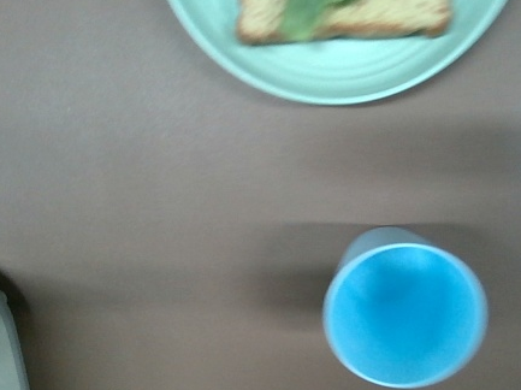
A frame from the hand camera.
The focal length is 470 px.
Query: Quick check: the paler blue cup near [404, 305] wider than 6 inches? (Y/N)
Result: N
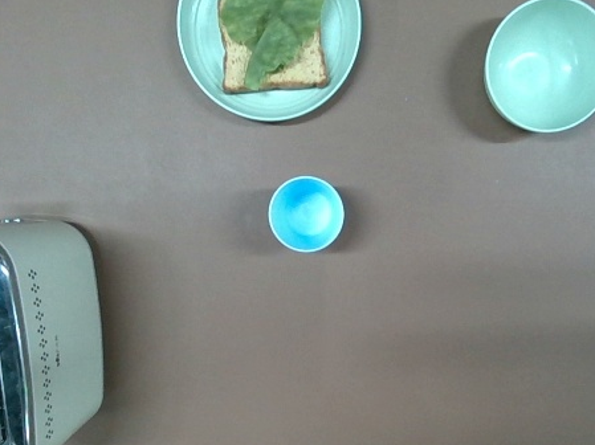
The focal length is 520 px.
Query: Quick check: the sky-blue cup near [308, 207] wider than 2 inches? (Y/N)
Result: Y
